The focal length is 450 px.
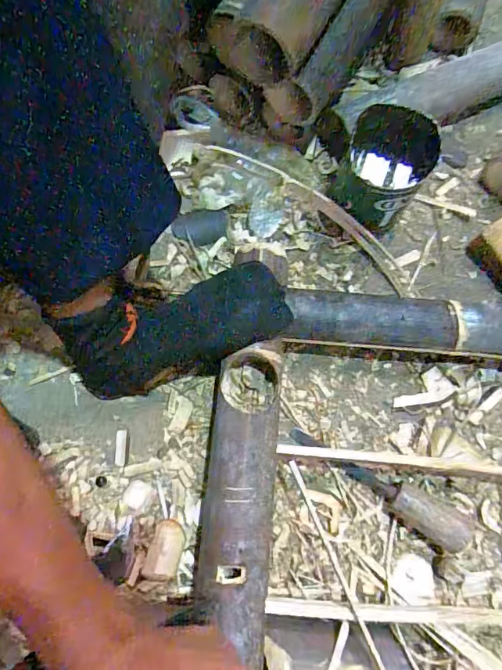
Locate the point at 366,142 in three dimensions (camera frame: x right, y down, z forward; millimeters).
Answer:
(141, -235, 552)

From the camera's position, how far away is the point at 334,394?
0.531 metres

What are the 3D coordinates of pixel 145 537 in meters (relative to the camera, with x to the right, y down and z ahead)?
(-0.116, 0.223, 0.496)

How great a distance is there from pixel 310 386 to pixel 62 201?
0.329 meters

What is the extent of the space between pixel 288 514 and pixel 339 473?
0.073 meters

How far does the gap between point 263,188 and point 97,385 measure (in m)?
0.312

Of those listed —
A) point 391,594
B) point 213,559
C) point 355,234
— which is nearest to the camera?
point 213,559

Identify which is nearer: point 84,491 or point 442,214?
point 84,491

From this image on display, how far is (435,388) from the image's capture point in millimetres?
523

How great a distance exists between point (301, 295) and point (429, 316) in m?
0.139

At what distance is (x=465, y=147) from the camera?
0.601 metres

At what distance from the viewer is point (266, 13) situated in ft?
1.282

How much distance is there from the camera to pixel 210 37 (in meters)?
0.436

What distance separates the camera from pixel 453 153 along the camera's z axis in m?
0.592

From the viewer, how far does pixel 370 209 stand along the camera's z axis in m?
0.516

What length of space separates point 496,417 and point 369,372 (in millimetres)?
153

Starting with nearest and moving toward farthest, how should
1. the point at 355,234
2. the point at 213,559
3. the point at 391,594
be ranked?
the point at 213,559, the point at 391,594, the point at 355,234

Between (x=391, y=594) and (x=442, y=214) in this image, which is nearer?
(x=391, y=594)

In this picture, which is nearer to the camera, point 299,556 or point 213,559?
point 213,559

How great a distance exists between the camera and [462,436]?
515 mm

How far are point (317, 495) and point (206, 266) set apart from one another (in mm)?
302

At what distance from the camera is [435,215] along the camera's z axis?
57.2 cm

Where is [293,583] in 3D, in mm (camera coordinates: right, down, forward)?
(46, 266, 482)
